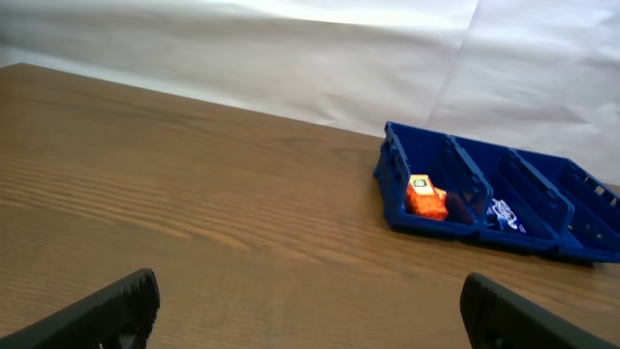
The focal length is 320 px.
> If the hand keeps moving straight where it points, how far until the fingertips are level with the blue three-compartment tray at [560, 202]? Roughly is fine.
26 cm
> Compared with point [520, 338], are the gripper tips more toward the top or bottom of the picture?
top
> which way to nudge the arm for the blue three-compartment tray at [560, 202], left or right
right
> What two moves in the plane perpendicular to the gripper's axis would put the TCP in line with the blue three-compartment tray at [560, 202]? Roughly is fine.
29 cm to the right / 12 cm down
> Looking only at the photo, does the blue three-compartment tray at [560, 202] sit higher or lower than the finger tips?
higher
